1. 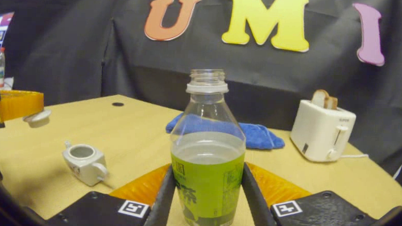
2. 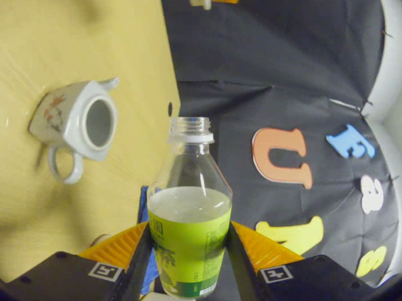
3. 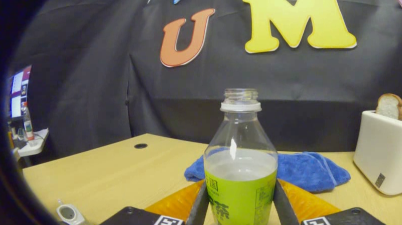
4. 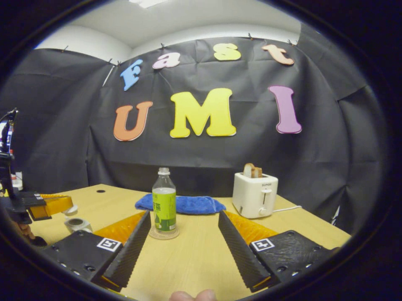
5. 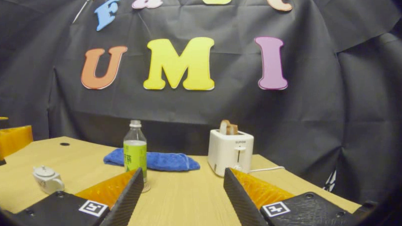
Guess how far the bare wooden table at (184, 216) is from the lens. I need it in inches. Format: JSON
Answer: {"answer_in": 11.0}
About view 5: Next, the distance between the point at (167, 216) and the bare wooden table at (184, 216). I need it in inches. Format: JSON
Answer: {"answer_in": 1.4}
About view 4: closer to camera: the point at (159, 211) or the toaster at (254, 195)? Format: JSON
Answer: {"answer": "point at (159, 211)"}
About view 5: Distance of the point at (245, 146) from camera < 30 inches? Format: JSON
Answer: {"answer": true}
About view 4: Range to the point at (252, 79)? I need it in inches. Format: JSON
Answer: {"answer_in": 26.4}
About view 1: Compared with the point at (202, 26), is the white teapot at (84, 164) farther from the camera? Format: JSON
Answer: {"answer": false}
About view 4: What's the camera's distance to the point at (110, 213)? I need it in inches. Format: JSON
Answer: {"answer_in": 14.3}
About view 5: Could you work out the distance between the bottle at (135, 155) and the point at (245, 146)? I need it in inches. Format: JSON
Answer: {"answer_in": 12.9}
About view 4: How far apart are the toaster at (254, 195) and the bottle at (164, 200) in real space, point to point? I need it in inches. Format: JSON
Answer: {"answer_in": 11.1}
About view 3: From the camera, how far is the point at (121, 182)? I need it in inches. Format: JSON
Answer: {"answer_in": 12.9}
